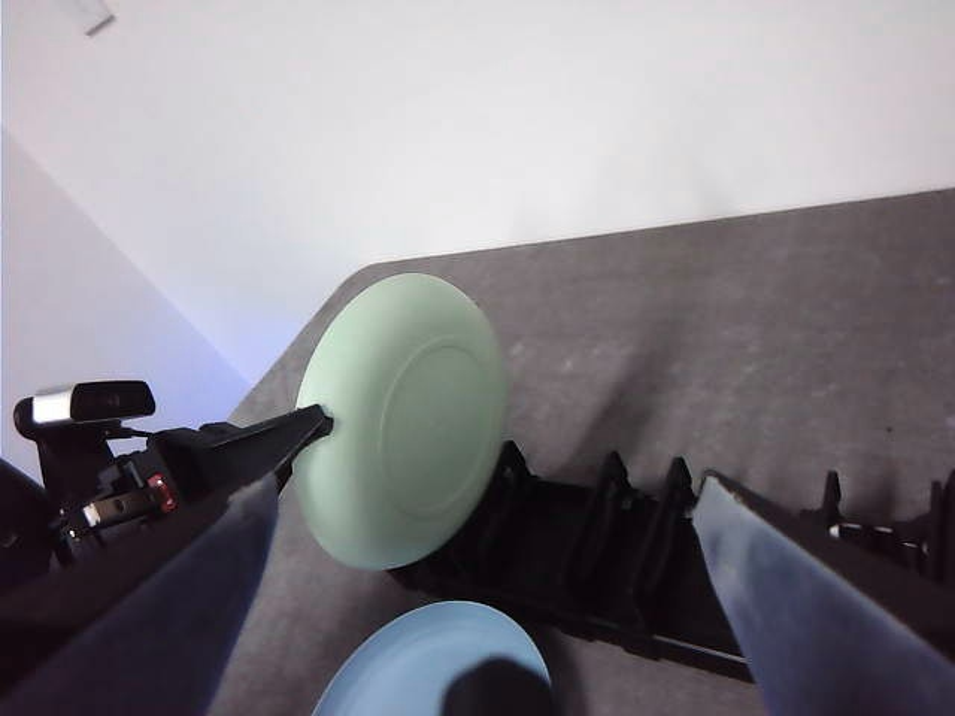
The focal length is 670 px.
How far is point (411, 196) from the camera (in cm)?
96.8
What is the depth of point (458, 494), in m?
0.484
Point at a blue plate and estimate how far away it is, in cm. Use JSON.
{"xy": [433, 663], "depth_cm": 51.8}
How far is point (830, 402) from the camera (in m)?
0.532
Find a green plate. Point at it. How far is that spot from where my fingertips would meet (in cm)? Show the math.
Where the fingertips would meet: pixel (488, 485), depth ~ 13.4 cm
Green plate: pixel (403, 416), depth ~ 42.0 cm
Forward = object depth - fingertip depth = 42.0 - 13.4 = 28.6 cm
Right of the fingertips ~ -5.4 cm
Down from the fingertips ~ 1.2 cm
Total distance = sqrt(forward**2 + right**2 + down**2) = sqrt(28.6**2 + (-5.4)**2 + 1.2**2) = 29.1 cm
